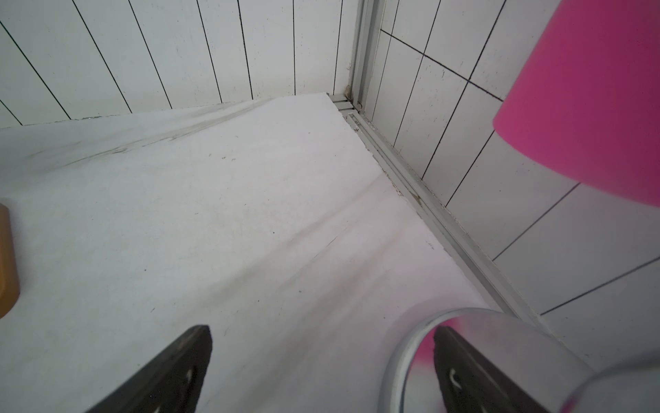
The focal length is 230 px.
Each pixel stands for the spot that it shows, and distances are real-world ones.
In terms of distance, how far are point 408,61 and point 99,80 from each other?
444mm

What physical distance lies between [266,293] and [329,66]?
0.368 meters

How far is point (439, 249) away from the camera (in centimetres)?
22.5

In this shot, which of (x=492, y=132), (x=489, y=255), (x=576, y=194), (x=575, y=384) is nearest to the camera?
(x=575, y=384)

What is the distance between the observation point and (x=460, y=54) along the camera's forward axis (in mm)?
277

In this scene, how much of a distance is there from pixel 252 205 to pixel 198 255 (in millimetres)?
68

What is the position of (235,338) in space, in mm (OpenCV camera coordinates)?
(-61, 88, 164)

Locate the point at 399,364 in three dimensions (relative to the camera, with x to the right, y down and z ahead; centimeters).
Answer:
(5.4, 10.1, 15.8)

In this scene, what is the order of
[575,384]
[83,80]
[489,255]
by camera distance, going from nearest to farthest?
1. [575,384]
2. [489,255]
3. [83,80]

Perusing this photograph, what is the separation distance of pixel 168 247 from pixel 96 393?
99 mm

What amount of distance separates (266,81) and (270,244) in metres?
0.289

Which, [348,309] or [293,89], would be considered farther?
[293,89]

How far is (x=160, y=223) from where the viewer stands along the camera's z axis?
226mm

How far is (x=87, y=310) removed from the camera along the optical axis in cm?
17.1

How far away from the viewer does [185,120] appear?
0.360 m

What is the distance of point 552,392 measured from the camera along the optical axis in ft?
0.436

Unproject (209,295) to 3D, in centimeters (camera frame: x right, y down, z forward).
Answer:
(-8.8, 6.6, 18.3)

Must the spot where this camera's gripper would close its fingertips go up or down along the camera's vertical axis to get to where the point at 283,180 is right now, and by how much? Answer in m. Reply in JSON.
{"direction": "up", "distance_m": 0.080}

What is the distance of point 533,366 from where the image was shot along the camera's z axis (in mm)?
142

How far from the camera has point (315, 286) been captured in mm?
193

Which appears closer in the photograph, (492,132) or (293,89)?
(492,132)

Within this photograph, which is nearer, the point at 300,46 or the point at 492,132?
the point at 492,132

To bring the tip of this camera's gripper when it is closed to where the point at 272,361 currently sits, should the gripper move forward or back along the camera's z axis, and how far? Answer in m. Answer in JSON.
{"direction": "forward", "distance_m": 0.062}

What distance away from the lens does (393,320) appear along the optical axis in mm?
178

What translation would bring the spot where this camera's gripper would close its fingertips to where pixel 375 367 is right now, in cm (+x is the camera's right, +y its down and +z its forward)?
(3.7, 5.2, 6.2)

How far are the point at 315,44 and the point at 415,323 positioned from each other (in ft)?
1.285

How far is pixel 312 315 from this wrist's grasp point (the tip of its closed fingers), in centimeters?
8.7
